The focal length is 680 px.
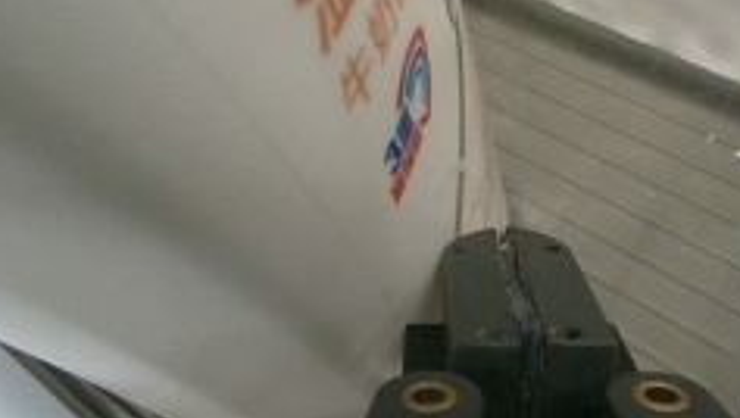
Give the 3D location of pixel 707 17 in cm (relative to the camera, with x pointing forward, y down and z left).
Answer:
(16.7, -4.9, -8.6)

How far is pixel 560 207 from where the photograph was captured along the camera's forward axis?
0.171 m

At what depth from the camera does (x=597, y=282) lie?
16.0 centimetres

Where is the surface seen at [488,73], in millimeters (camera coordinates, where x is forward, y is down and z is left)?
(196, -39, -35)

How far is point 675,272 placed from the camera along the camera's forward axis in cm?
15.6

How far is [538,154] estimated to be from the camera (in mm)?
180

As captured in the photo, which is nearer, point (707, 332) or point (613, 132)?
point (707, 332)

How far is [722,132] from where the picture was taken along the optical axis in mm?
170

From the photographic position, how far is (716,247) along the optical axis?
0.513ft

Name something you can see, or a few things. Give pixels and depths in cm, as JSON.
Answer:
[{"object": "tray", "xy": [719, 166], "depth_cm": 16.6}]

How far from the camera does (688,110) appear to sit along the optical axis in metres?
0.175

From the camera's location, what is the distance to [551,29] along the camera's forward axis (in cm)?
19.8

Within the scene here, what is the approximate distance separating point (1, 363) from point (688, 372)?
17.4 cm

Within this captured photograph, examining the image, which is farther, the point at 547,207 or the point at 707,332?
the point at 547,207

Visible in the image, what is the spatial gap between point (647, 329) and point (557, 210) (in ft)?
0.124

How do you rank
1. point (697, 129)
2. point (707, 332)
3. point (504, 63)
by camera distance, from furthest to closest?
point (504, 63) → point (697, 129) → point (707, 332)

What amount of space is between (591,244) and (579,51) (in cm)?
6.1

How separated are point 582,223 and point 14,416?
152 millimetres
